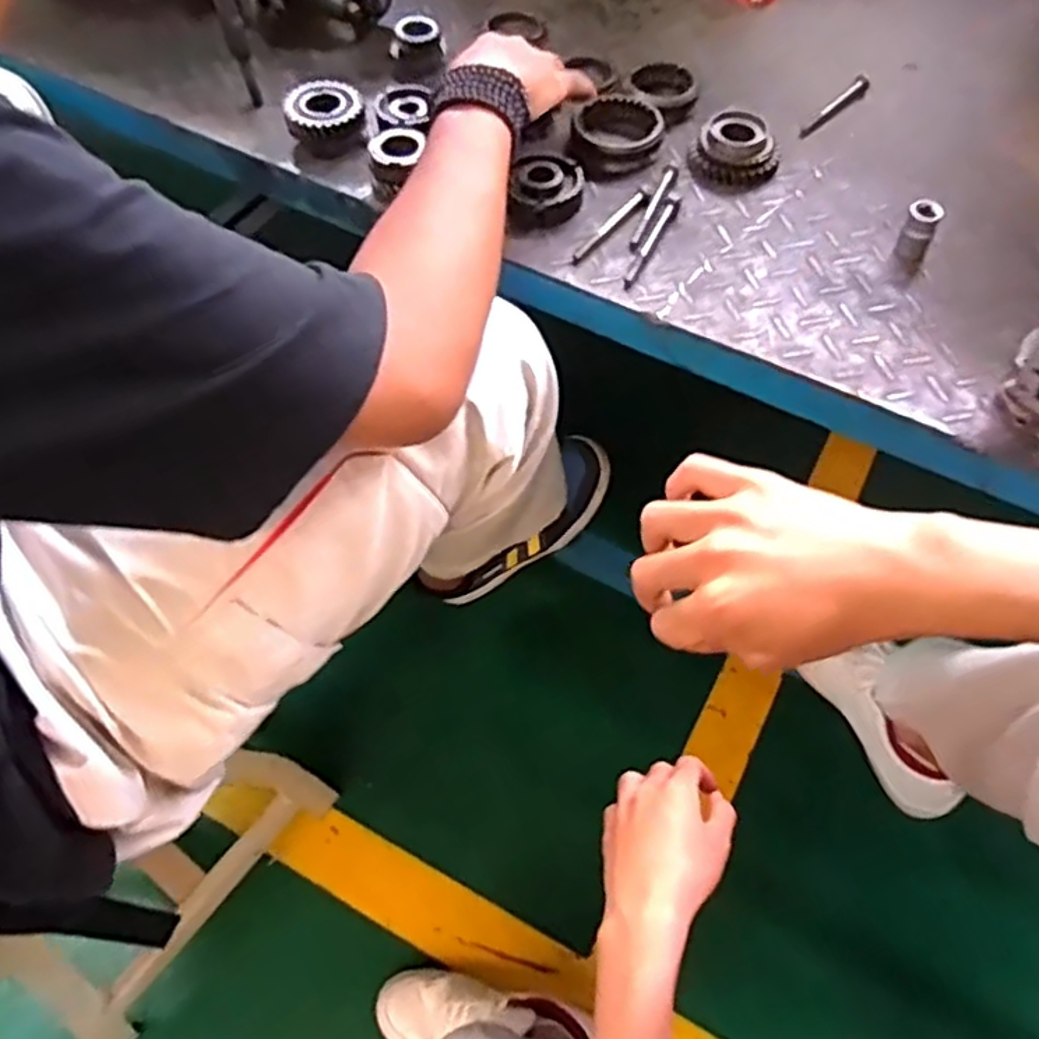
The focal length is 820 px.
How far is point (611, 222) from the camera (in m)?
0.66
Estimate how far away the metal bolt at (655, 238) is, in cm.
65.8
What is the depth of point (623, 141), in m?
0.70
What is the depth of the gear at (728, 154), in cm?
70.6
